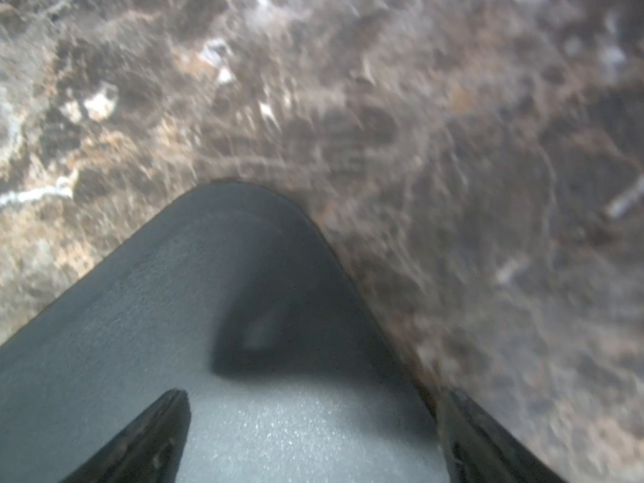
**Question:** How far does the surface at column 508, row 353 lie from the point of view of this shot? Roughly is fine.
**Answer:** 0.10 metres

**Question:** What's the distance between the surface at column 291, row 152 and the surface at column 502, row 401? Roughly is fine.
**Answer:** 0.12 metres

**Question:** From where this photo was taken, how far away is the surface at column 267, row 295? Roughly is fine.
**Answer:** 0.11 metres

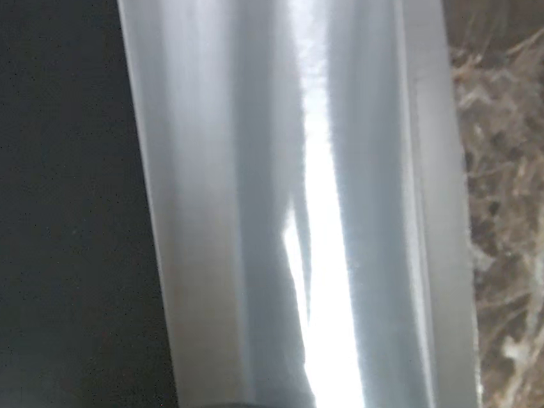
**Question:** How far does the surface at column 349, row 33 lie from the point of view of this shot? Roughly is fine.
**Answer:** 0.12 metres

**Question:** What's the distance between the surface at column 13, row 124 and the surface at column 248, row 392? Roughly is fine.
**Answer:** 0.08 metres

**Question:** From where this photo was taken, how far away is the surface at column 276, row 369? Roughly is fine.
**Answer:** 0.10 metres

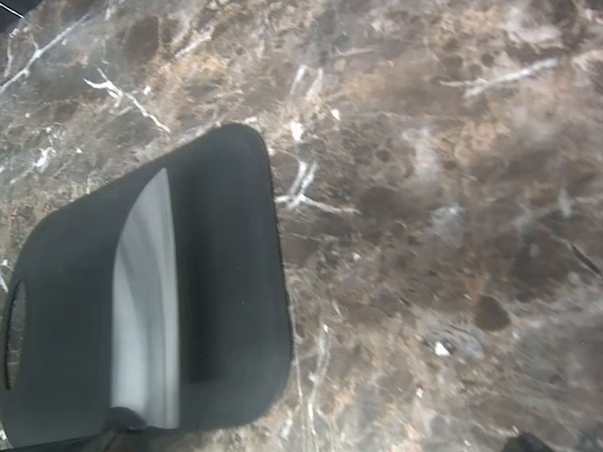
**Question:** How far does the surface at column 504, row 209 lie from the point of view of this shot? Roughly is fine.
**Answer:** 0.19 metres

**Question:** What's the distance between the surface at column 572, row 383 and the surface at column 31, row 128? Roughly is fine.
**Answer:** 0.56 metres

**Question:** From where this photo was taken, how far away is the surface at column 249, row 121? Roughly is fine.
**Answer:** 0.29 metres

